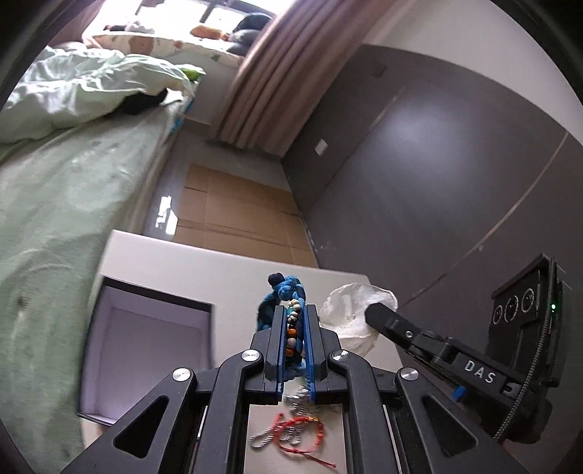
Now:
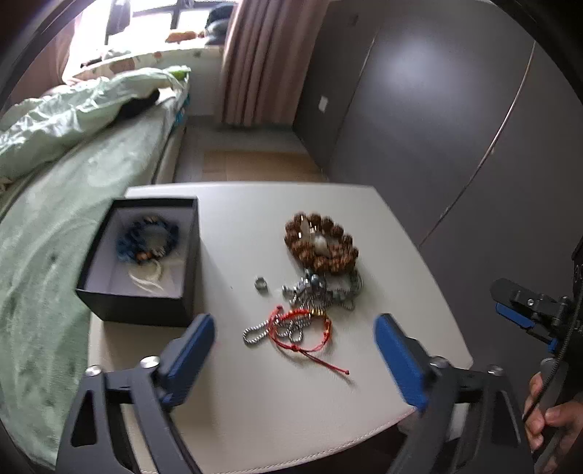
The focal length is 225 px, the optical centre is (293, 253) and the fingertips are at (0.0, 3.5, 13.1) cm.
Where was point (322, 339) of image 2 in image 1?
[316, 441]
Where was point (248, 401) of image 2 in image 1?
out of view
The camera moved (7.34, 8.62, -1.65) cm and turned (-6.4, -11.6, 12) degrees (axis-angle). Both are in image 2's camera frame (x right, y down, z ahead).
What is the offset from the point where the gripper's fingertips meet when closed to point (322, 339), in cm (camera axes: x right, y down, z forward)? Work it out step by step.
Match in image 1: (316, 441)
Lens distortion: too large to triangulate
Depth ≈ 20.7 cm
Right of the camera ≈ 2.9 cm
Down from the camera ≈ 8.3 cm
From the fingertips = (right, down, depth) - fingertips = (2.9, 8.3, 20.7) - (0.0, 3.5, 13.1) = (2.9, 4.8, 7.6) cm
Would closing now pinch that exact spot? no
